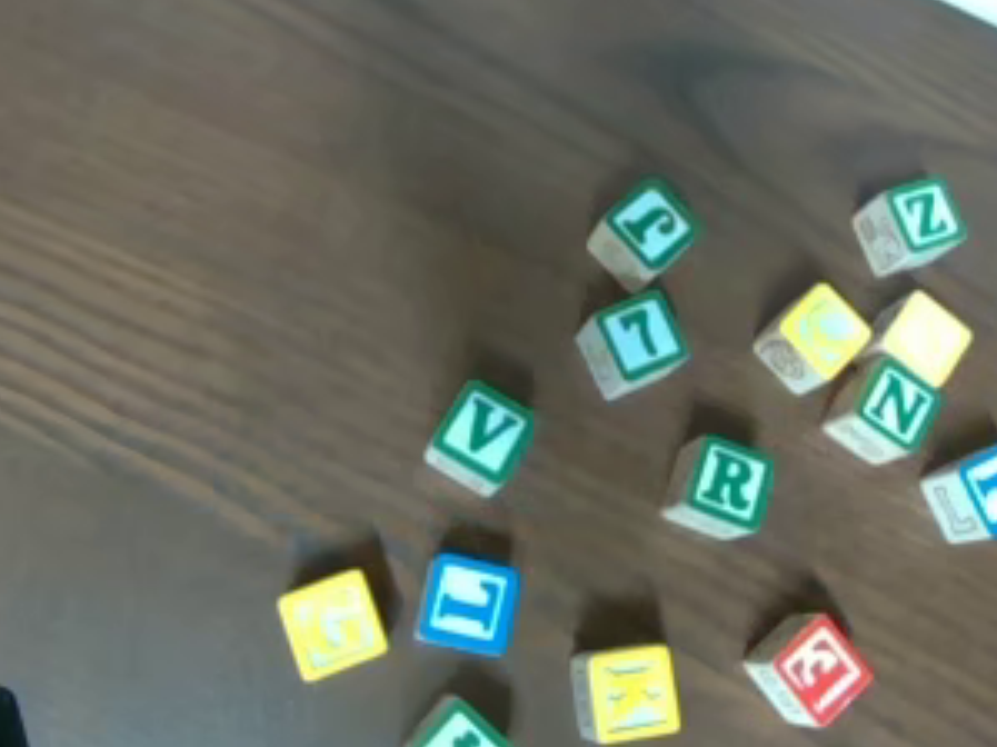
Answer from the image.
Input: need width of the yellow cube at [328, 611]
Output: 3.0 centimeters
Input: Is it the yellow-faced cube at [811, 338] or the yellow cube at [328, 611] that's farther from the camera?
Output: the yellow-faced cube
